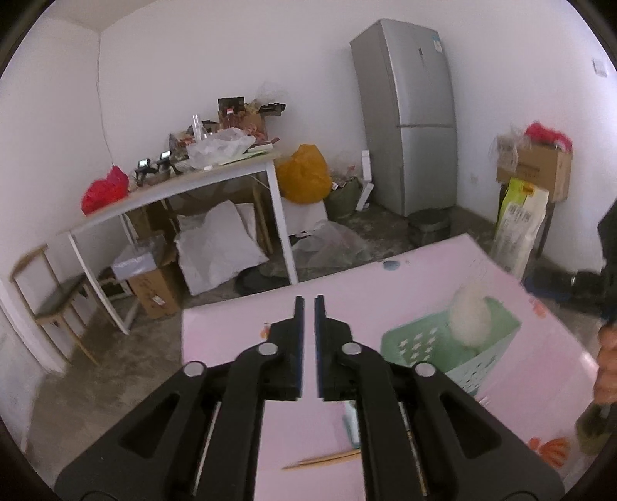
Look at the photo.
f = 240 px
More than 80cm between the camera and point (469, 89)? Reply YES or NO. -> YES.
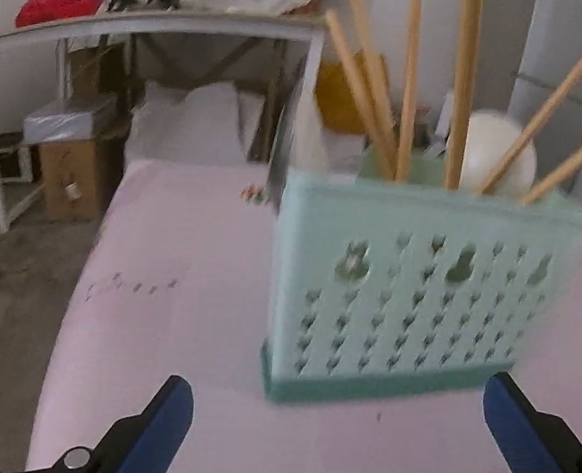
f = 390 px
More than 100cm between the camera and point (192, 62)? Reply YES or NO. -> YES.
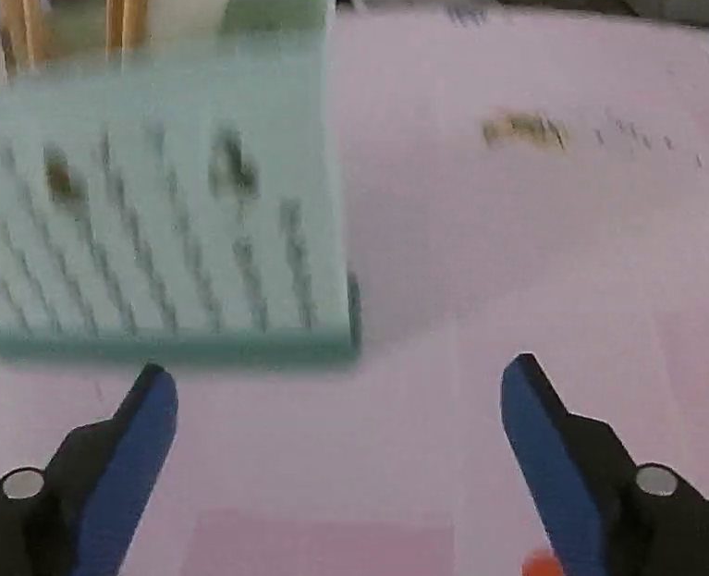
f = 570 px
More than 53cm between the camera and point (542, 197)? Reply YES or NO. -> NO.
